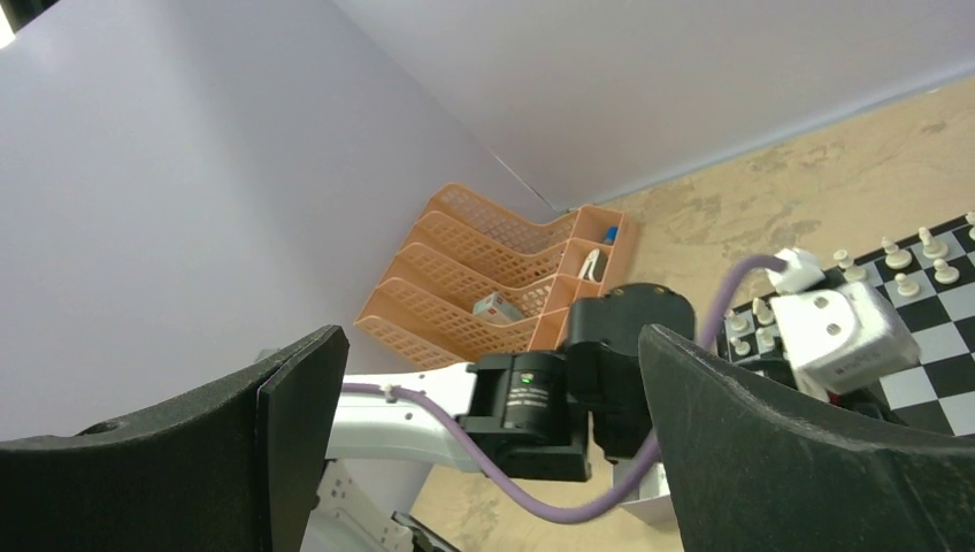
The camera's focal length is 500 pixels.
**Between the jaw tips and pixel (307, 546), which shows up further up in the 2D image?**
The jaw tips are further up in the 2D image.

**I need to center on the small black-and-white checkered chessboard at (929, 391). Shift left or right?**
With respect to the fingers, the small black-and-white checkered chessboard at (929, 391) is located on the right.

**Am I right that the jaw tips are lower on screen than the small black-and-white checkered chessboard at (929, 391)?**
No.

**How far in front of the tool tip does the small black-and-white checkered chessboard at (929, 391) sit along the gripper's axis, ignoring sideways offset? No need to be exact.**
The fingertips would draw level with the small black-and-white checkered chessboard at (929, 391) after a forward move of 10 centimeters.

